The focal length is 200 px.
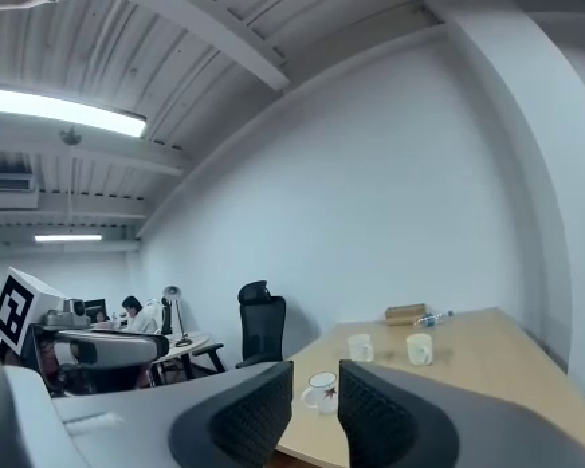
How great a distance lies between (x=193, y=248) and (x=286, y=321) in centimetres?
159.4

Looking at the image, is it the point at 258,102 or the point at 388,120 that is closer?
the point at 388,120

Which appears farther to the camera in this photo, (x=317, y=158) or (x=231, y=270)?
(x=231, y=270)

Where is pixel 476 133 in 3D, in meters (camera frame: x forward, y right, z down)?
(0.843, 1.015, -0.624)

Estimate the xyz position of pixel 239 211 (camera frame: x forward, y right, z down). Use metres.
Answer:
(1.939, -0.503, -0.220)

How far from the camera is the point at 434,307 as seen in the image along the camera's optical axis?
92.0cm

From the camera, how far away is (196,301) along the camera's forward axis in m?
2.42

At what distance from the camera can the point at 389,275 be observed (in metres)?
1.10

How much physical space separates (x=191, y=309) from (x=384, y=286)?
2.49 metres

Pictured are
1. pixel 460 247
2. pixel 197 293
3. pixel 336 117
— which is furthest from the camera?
pixel 197 293

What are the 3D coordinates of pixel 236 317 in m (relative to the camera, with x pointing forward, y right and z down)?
(1.915, -0.577, 0.820)

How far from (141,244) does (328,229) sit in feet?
14.53

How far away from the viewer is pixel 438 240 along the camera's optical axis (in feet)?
3.12

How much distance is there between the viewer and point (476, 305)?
778 mm

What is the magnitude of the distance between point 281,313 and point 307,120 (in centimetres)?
147.0

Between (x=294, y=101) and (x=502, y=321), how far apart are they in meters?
2.04

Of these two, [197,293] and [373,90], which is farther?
[197,293]

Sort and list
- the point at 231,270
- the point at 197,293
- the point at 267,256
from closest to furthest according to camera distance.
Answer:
1. the point at 267,256
2. the point at 231,270
3. the point at 197,293

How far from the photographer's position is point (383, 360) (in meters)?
0.61

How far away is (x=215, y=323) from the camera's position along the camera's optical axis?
215.1 centimetres

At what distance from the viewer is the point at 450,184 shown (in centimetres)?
93.4

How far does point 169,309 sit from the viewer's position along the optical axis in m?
2.62

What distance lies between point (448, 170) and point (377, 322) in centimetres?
99.5
